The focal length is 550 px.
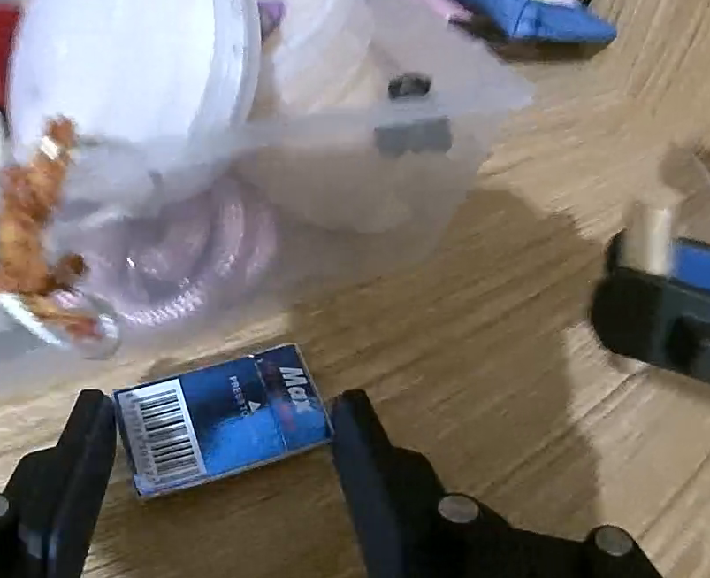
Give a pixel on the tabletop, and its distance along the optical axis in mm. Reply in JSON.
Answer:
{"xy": [536, 314], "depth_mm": 193}

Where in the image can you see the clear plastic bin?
(402, 155)

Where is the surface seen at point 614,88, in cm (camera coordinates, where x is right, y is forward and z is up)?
(19.7, 34.7, 13.9)

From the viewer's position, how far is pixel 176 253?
0.114m

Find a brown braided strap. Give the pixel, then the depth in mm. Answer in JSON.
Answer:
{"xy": [22, 227], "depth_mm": 69}

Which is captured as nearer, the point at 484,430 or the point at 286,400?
the point at 286,400

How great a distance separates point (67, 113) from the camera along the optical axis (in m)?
0.089

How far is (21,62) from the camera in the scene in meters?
0.105

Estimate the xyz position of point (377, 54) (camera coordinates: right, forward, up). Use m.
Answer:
(0.008, 0.140, 0.064)

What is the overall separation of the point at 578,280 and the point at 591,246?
0.026 m

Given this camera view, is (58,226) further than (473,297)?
No

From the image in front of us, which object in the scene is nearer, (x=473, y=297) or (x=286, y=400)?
(x=286, y=400)

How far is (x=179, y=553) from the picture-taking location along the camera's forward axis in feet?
0.380

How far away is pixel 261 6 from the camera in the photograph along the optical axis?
5.09 inches

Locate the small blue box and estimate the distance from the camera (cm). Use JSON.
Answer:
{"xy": [221, 420], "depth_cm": 12.0}

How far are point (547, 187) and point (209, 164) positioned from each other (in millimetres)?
193

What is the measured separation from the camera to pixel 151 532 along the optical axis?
0.384 ft

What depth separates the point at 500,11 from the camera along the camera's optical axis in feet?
0.883

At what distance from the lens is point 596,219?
240 mm

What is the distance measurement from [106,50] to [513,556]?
0.109 metres

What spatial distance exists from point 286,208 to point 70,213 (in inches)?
2.00
